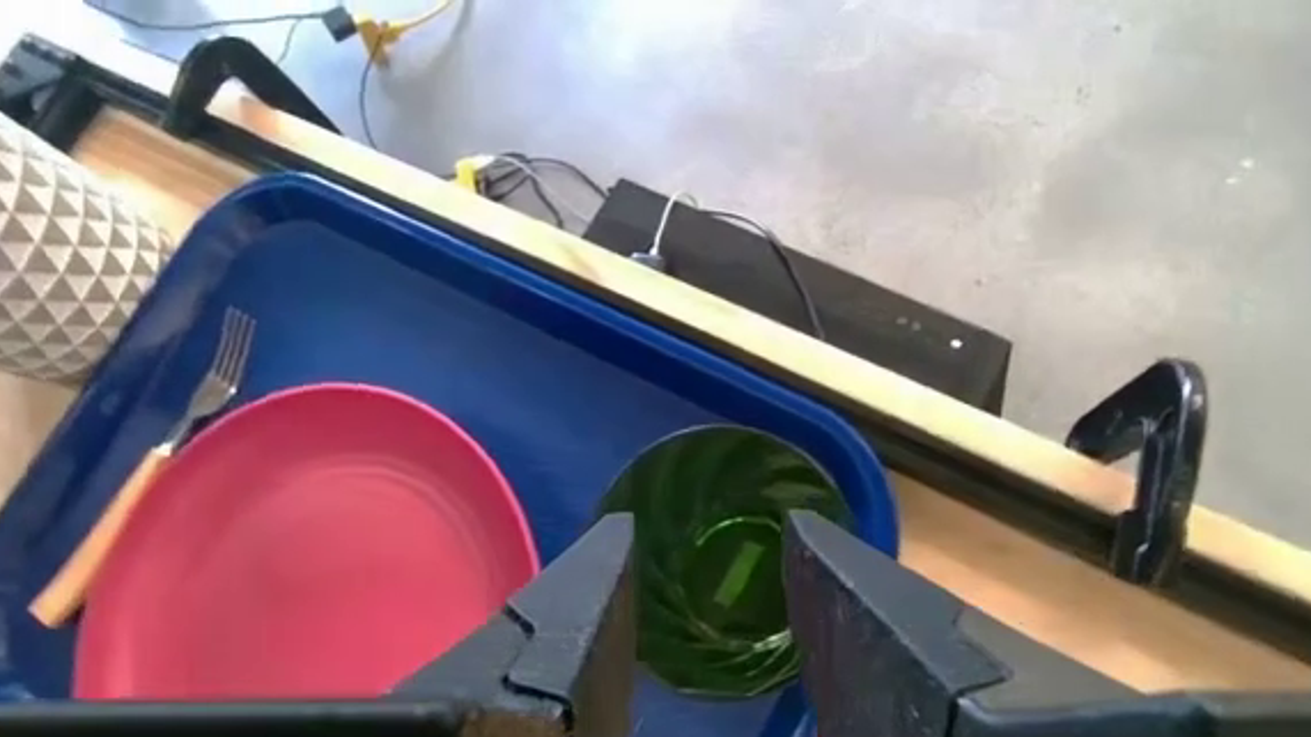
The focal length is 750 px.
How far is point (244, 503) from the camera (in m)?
0.396
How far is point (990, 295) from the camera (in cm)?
121.7
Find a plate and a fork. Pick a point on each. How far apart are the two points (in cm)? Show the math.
Plate: at (324, 549), depth: about 39.0 cm
Fork: at (60, 598), depth: about 41.4 cm
Difference in the image plane: about 16.3 cm
Depth difference = 41.4 - 39.0 = 2.4 cm
Total distance = sqrt(difference in the image plane^2 + depth difference^2) = sqrt(16.3^2 + 2.4^2) = 16.5 cm
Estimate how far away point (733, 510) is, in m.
0.262
